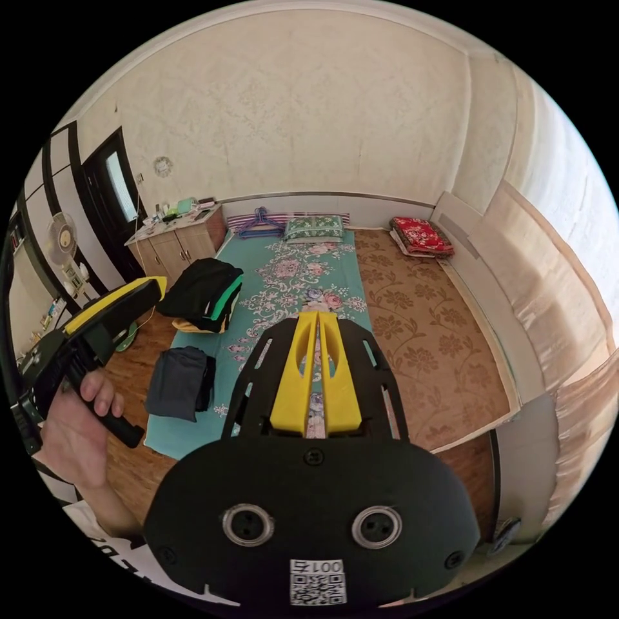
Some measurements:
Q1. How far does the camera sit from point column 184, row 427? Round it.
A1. 0.8 metres

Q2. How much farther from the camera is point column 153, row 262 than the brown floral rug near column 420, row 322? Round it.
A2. 0.6 metres

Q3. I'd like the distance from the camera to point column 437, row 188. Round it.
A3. 1.7 metres

